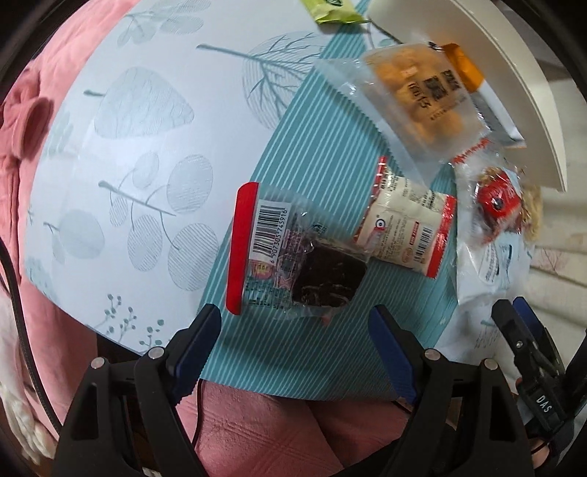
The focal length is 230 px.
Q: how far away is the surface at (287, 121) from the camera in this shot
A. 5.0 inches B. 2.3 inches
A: A. 5.0 inches
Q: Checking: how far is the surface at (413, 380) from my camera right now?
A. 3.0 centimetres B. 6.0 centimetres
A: B. 6.0 centimetres
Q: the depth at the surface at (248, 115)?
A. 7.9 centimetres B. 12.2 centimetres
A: B. 12.2 centimetres
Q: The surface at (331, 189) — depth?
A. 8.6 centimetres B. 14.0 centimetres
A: B. 14.0 centimetres
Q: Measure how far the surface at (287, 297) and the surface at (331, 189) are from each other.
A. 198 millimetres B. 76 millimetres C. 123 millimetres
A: B. 76 millimetres
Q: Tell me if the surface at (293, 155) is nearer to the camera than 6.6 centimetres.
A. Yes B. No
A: B. No
